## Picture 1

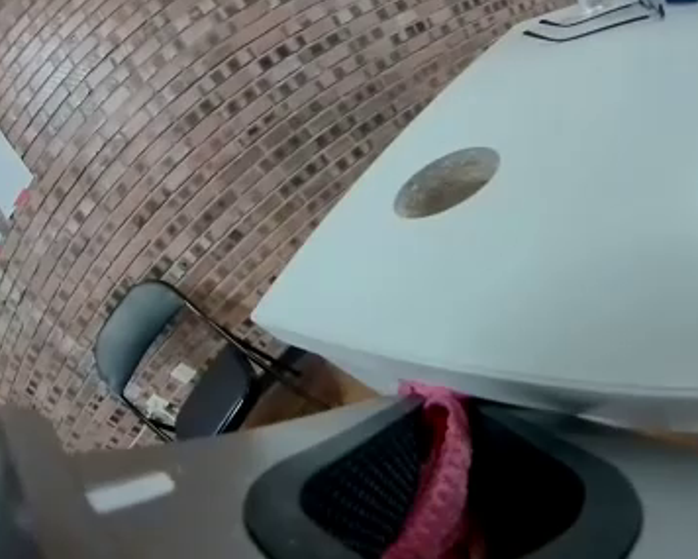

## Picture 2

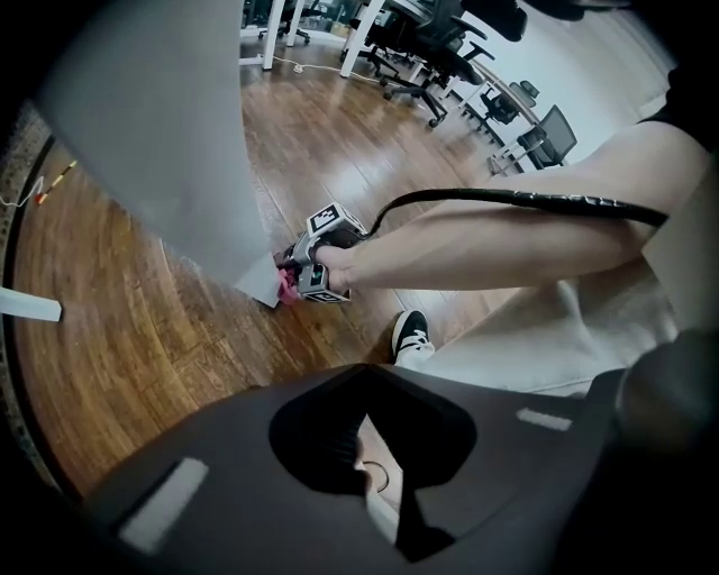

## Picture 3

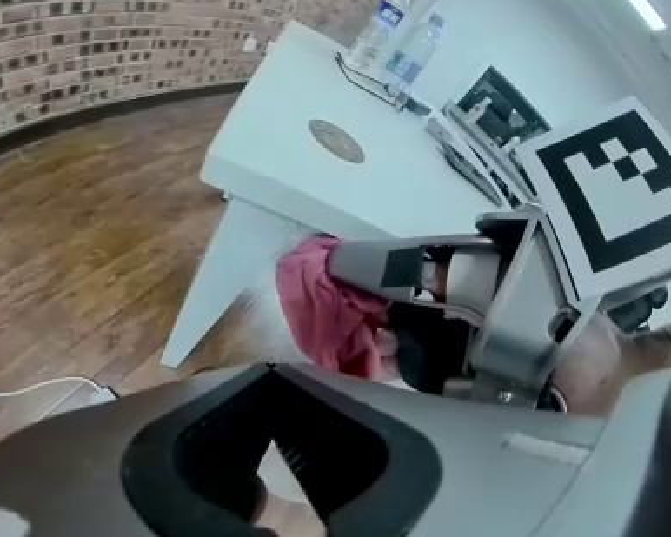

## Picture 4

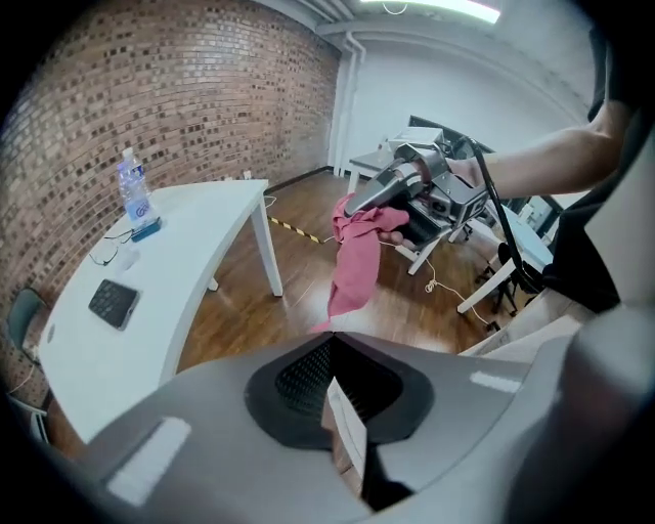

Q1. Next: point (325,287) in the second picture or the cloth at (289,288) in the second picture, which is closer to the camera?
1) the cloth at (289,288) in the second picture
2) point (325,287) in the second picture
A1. 2

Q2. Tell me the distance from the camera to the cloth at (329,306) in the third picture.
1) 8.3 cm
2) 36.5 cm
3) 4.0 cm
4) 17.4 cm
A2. 4

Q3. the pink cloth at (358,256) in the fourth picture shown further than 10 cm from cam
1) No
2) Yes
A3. 2

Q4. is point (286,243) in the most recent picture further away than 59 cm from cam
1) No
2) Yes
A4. 2

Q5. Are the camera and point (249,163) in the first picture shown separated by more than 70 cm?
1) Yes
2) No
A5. 1

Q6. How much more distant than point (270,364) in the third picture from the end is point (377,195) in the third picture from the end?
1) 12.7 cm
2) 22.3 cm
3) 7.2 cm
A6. 2

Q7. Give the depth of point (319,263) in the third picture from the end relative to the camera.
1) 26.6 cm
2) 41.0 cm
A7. 1

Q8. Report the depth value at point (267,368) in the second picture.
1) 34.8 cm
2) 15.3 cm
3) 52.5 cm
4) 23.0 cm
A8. 1

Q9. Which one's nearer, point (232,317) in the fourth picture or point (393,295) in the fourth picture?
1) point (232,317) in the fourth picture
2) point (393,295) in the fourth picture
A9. 1

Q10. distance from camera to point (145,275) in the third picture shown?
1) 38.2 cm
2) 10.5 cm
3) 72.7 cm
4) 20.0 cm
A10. 3

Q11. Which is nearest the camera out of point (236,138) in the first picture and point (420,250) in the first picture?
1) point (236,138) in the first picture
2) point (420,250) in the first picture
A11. 2

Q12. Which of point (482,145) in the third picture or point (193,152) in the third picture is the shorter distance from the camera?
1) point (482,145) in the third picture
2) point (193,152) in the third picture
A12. 2

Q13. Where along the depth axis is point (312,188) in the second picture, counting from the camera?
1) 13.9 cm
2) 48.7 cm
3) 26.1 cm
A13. 2

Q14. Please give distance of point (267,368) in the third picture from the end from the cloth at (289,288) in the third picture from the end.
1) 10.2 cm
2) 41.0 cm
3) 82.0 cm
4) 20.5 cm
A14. 4

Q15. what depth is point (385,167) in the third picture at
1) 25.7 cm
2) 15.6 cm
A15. 1

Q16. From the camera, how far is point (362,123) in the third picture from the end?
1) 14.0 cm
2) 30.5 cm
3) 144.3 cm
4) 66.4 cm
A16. 4

